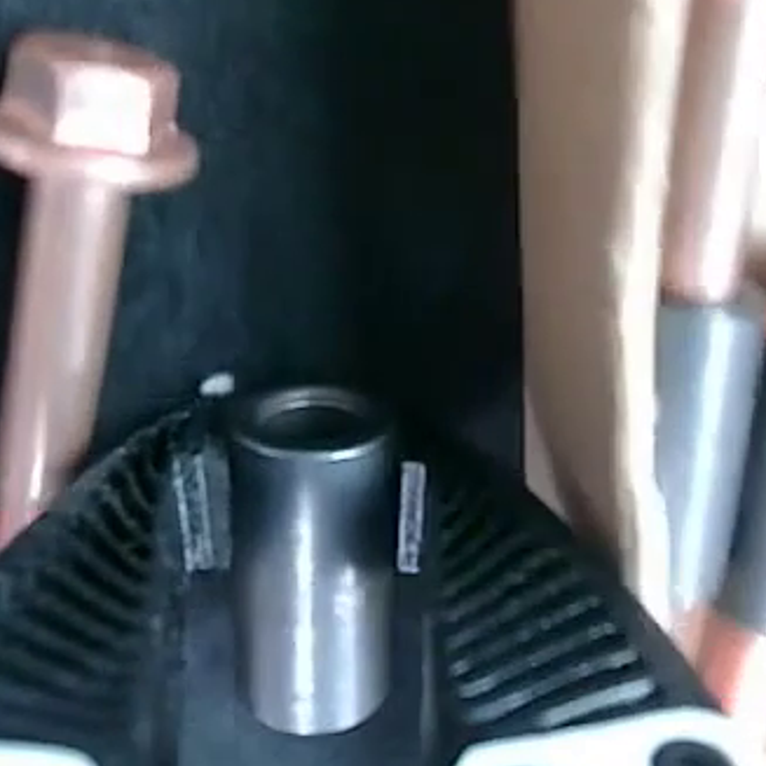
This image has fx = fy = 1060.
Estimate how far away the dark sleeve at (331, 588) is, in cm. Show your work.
Real span: about 4.1 cm
Edge pixels: (322, 388), (339, 732)
Span in pixels = sqrt((339 - 322)^2 + (732 - 388)^2) = 344 px
Depth = focal length * real span / span in pixels = 1060 * 4.1 / 344 = 12.6 cm
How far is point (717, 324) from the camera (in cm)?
12.5
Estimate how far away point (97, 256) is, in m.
0.115
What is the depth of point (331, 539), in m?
0.119
